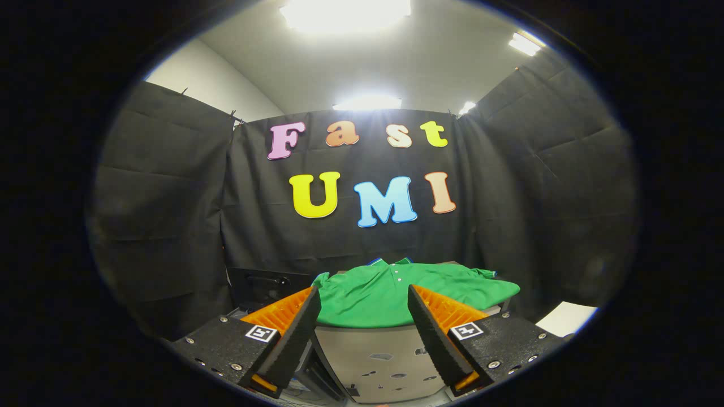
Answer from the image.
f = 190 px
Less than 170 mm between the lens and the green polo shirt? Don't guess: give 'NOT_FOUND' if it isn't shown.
no

